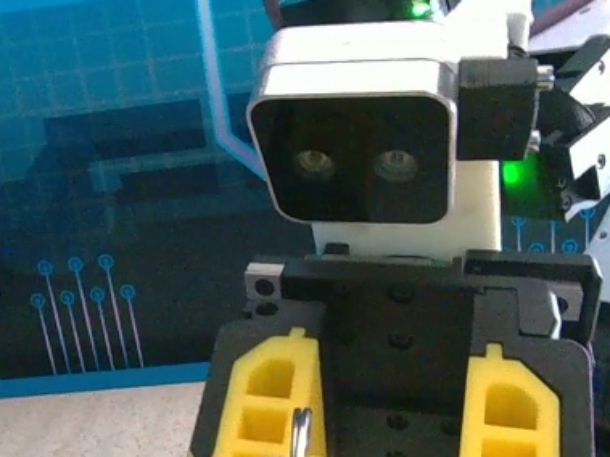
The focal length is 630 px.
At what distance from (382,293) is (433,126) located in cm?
5.3

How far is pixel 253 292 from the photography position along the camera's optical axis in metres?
0.18

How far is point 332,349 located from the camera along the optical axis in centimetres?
17.1

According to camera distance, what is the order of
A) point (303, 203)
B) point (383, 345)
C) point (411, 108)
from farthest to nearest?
point (383, 345), point (303, 203), point (411, 108)

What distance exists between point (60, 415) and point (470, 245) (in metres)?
0.57

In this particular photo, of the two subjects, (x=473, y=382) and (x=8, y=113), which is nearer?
(x=473, y=382)

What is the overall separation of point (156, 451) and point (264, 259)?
0.42 m

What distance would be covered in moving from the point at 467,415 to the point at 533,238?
58.8cm

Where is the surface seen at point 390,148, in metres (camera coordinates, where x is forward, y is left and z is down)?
(0.131, -0.018, -0.016)

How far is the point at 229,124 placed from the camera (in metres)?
0.67

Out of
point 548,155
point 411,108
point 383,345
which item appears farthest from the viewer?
point 548,155

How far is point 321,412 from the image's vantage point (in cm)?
15.3

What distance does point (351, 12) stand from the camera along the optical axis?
0.20 m

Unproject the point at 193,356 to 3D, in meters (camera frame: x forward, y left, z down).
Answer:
(0.731, 0.131, 0.151)

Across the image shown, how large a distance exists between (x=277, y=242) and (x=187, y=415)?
0.21 m

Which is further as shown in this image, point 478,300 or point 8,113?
point 8,113

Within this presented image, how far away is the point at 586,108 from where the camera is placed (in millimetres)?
264

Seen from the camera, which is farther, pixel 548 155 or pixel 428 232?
pixel 548 155

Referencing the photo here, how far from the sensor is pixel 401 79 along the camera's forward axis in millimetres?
122

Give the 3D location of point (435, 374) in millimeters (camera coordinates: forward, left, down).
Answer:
(172, -36, 40)

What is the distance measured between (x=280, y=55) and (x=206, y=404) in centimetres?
8.0

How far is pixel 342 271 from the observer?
168 mm

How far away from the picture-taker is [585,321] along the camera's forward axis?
16.8cm
